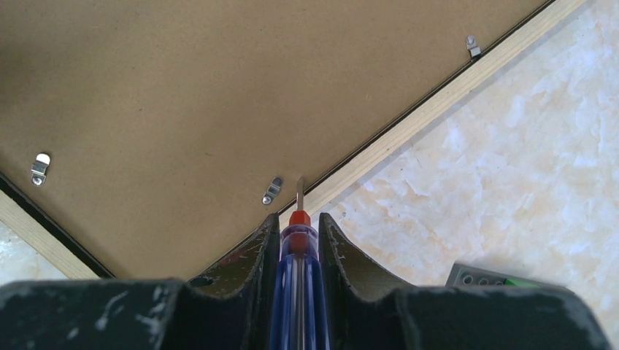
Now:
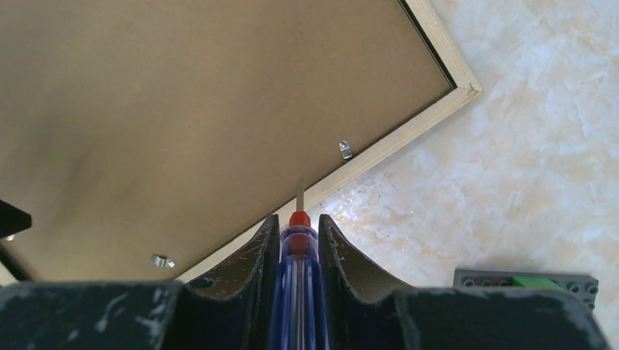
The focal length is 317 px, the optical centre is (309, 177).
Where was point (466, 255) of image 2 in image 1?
[468, 250]
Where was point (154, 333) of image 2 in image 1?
on the gripper
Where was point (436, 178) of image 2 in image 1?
[461, 162]
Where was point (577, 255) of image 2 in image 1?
[561, 267]
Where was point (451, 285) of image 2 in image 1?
[448, 280]
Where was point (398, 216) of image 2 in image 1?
[414, 196]
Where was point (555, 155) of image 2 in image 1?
[570, 165]
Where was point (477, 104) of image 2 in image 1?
[520, 94]
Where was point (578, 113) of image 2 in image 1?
[599, 128]
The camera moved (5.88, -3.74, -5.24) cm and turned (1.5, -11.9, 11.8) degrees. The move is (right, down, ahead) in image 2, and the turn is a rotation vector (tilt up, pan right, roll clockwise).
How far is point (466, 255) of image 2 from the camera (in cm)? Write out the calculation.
Match in image 1: (468, 250)
Lens distortion: small
Corrected for the turn = (468, 250) rotated by (-1.5, 11.9, -11.8) degrees = (578, 223)
Disparity in x = 578 − 466 = 112 px
Pixels from centre = 578 − 309 = 269 px
Depth = (focal length × move right − pixels from centre × move ahead) / disparity = (317 × 5.88 − 269 × (-5.24)) / 112 = (1863.96 − (-1409.56)) / 112 = 3273.52 / 112 = 29.2 cm
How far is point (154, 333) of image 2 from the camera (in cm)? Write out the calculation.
Match in image 1: it moves with the camera, so can't triangulate
Depth by eye ≈ 3.1 cm
